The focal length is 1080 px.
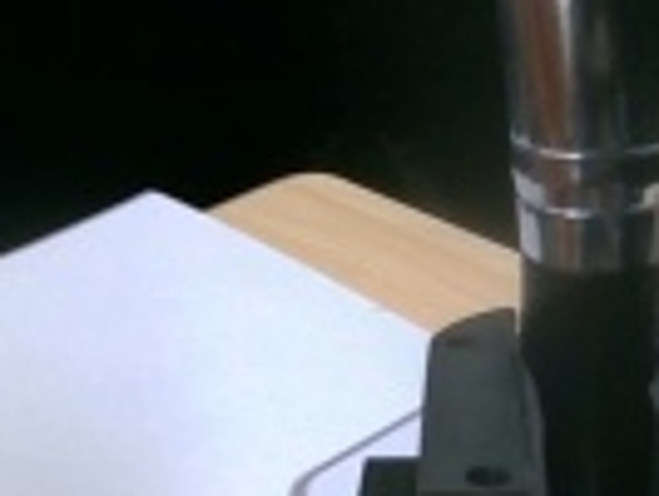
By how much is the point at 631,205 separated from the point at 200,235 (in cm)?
48.5

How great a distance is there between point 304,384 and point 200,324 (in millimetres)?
72

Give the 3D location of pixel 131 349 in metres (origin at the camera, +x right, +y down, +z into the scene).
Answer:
(-0.081, 0.043, 0.466)

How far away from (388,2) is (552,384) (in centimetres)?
104.3

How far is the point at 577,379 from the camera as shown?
80mm

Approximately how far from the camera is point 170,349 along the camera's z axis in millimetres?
461

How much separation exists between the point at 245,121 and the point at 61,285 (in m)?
0.523

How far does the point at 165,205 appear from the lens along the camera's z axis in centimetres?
58.6

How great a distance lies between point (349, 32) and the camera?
1072mm

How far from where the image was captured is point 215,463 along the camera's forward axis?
1.279 ft

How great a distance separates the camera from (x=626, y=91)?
71 millimetres

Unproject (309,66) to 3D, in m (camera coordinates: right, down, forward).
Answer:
(-0.014, -0.170, 1.051)

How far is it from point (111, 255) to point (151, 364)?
0.351ft

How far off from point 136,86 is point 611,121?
910 mm

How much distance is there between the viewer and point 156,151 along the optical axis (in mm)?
990

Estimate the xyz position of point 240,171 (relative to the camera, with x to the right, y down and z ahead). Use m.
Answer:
(-0.079, -0.071, 1.045)

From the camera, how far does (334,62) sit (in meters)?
1.067

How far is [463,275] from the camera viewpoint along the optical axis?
52.4cm
